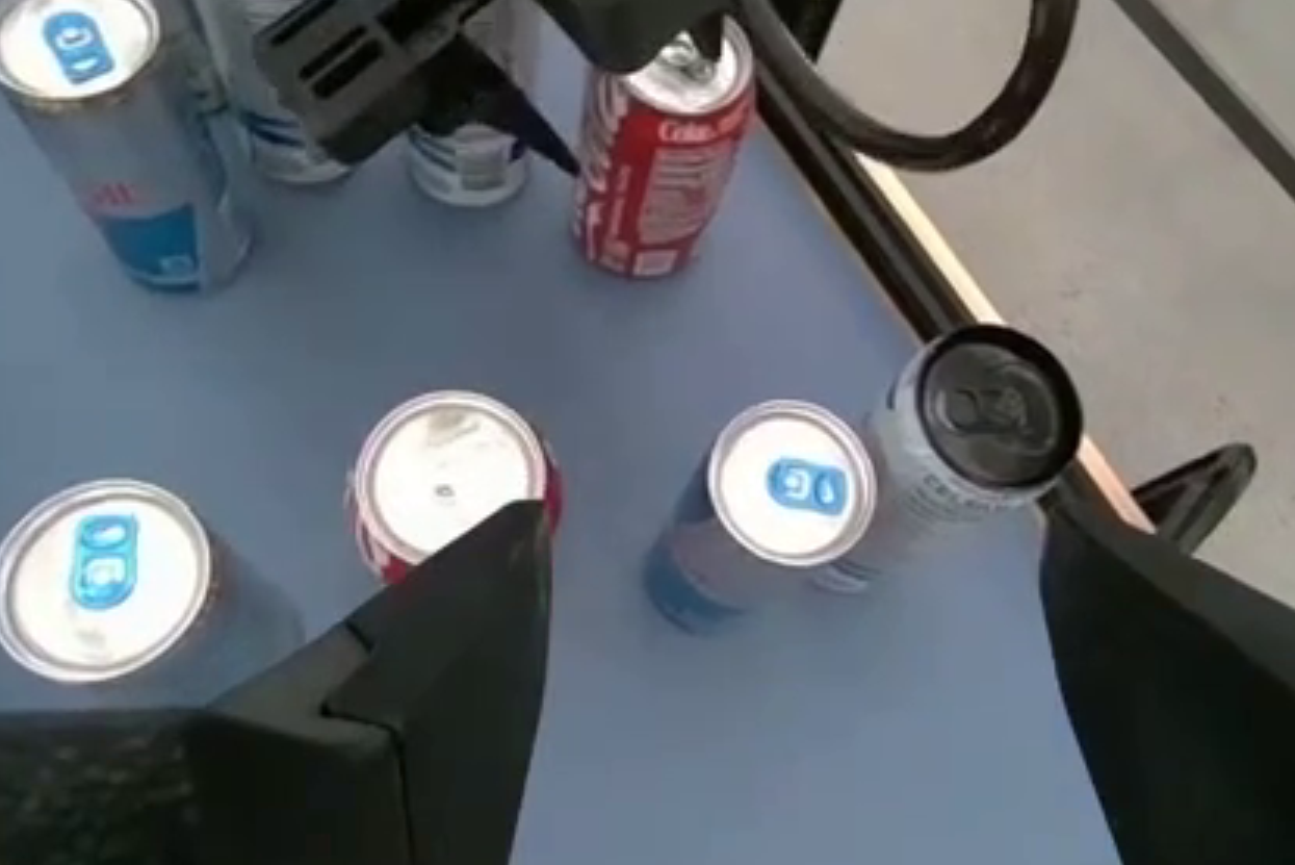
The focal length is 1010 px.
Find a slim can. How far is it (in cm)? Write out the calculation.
Pixel: (972, 429)
Edge pixels: (872, 414), (989, 517)
Span in pixels = √((989 - 872)² + (517 - 414)²) = 156 px
Real span ≈ 4.7 cm
Depth = focal length · real span / span in pixels = 1010 · 4.7 / 156 = 30.4 cm
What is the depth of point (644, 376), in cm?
45.5
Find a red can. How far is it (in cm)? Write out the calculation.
Pixel: (666, 117)
Edge pixels: (584, 139), (736, 156)
Span in pixels = √((736 - 584)² + (156 - 139)²) = 153 px
Real span ≈ 5.9 cm
Depth = focal length · real span / span in pixels = 1010 · 5.9 / 153 = 38.9 cm
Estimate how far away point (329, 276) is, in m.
0.443
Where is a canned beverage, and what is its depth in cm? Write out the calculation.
Pixel: (70, 29)
Edge pixels: (60, 170), (183, 85)
Span in pixels = √((183 - 60)² + (170 - 85)²) = 150 px
Real span ≈ 5.1 cm
Depth = focal length · real span / span in pixels = 1010 · 5.1 / 150 = 34.3 cm
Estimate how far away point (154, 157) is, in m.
0.345
